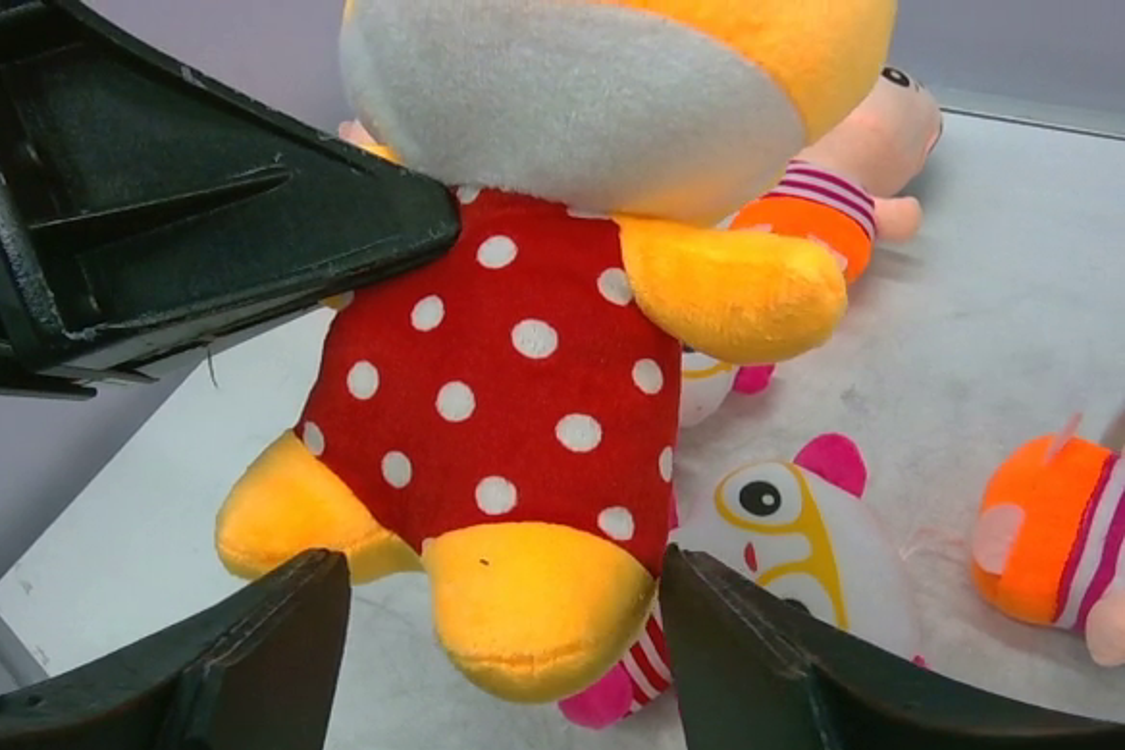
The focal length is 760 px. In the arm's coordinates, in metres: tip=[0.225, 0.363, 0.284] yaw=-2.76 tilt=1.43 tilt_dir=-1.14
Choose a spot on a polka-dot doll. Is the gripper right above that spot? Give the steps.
Polka-dot doll: at (480, 442)
Spot straight below the gripper: (489, 555)
Offset right in the picture ≈ 0.003 m
Offset up in the picture ≈ 0.016 m
Picture right, in the arm's axes = (cos(yaw), sin(yaw)) = (cos(-2.76), sin(-2.76)) = (-0.928, -0.372)
Picture up, in the arm's axes = (-sin(yaw), cos(yaw)) = (0.372, -0.928)
Move = offset right · picture right + offset up · picture up = 0.003 · (-0.928, -0.372) + 0.016 · (0.372, -0.928) = (0.003, -0.016) m
Goal = tip + move = (0.225, 0.363) + (0.003, -0.016) = (0.228, 0.347) m
Length of the move = √(0.003² + (-0.016)²) = 0.016 m
Lined up (within 0.02 m)? 0.016 < 0.02, so yes
